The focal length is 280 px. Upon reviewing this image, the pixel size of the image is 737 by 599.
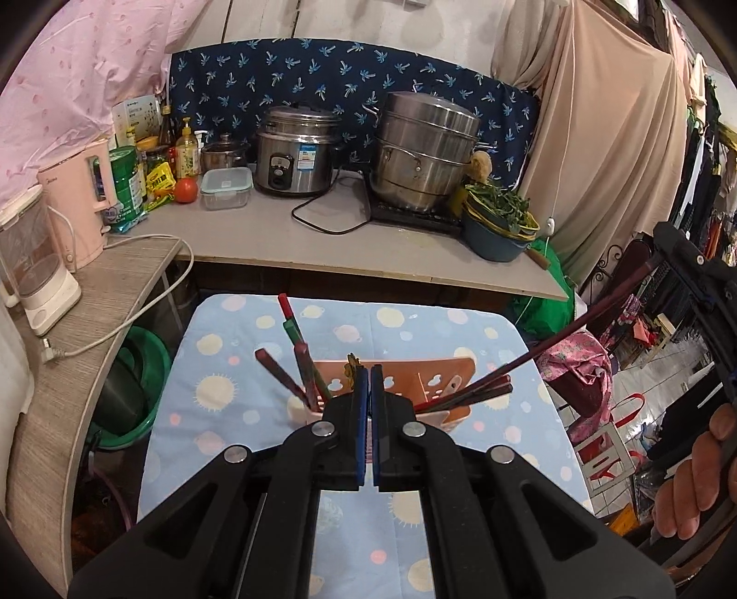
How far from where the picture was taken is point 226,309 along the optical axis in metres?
0.480

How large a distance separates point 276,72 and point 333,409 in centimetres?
107.4

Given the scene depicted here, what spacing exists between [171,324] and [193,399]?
15.13 inches

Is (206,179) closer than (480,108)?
Yes

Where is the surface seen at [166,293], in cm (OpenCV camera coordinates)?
(-34.3, -0.9, 38.9)

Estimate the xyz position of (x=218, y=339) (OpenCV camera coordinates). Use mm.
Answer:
(-255, 69, 427)

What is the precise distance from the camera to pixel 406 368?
299 millimetres

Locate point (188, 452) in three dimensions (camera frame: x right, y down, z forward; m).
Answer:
(-0.239, 0.203, 0.277)

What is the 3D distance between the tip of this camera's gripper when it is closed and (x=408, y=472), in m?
0.067

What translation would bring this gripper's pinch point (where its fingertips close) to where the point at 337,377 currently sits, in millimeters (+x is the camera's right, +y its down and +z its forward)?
(-33, 47, 159)

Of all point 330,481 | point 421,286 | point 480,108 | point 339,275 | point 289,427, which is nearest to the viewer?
point 330,481

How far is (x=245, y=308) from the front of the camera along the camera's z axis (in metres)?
0.493

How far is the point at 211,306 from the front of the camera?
481mm

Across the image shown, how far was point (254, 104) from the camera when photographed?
79.2cm

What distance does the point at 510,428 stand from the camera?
39.3 centimetres

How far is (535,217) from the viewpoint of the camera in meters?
0.997

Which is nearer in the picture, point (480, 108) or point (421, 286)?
point (421, 286)

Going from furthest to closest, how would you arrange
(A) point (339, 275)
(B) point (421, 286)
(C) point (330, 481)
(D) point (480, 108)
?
(D) point (480, 108)
(B) point (421, 286)
(A) point (339, 275)
(C) point (330, 481)

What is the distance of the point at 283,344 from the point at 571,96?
48.16 inches

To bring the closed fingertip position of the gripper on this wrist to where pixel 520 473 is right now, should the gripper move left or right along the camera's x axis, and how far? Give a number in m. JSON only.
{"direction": "right", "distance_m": 0.039}

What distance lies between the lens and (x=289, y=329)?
19.2 cm

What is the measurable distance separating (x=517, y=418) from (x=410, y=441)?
1.468ft

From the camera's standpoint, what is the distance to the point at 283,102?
797 mm

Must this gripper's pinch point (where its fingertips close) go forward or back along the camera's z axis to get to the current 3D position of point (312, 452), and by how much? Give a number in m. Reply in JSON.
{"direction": "back", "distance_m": 0.064}

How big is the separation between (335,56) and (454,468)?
42.43 inches

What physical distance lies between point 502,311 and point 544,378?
1.080 ft
